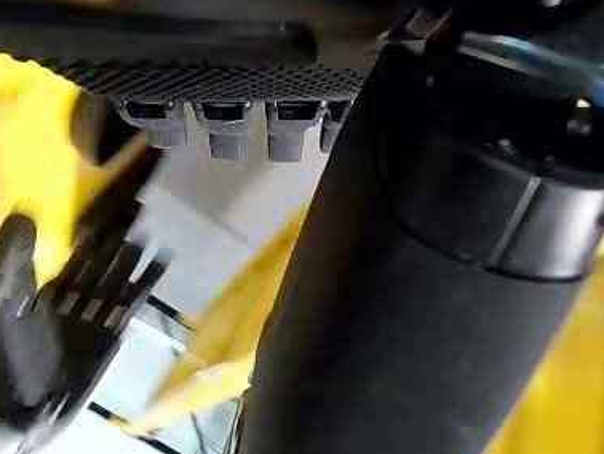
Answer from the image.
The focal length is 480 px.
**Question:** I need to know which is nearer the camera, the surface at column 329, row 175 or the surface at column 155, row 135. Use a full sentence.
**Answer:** Of the surface at column 329, row 175 and the surface at column 155, row 135, the one in front from the camera's view is the surface at column 329, row 175.

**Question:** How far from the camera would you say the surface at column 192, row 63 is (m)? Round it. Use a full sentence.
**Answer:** The surface at column 192, row 63 is at a depth of 0.07 metres.

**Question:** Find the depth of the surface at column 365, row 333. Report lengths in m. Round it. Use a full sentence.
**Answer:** The surface at column 365, row 333 is at a depth of 0.06 metres.

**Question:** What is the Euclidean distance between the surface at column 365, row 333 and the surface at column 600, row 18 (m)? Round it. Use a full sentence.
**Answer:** The segment joining the surface at column 365, row 333 and the surface at column 600, row 18 has a length of 0.05 metres.

